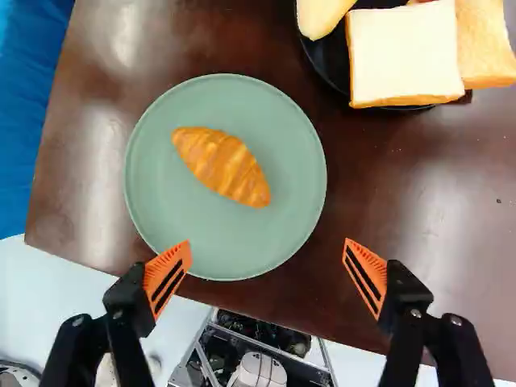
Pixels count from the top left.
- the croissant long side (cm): 13.2
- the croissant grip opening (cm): 6.4
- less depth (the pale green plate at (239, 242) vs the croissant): croissant
